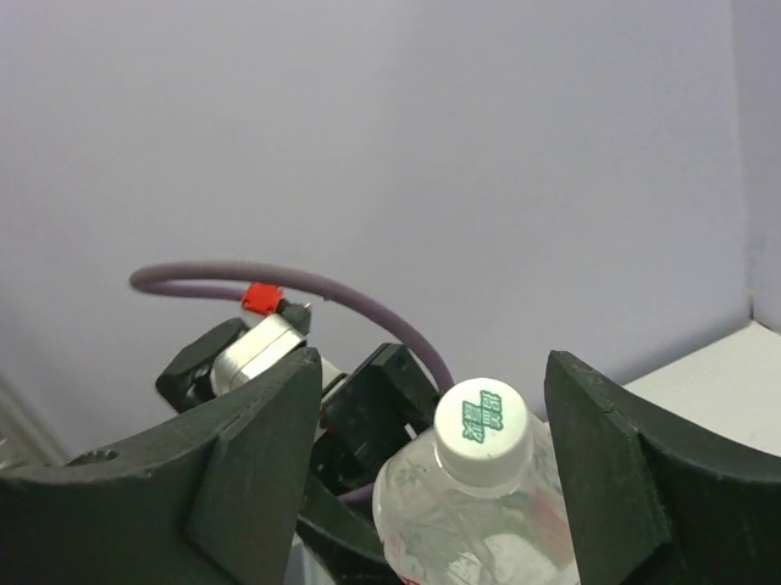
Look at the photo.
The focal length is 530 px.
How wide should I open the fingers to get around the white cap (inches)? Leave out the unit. 1.2
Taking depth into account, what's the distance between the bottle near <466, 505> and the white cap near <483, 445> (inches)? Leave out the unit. 1.4
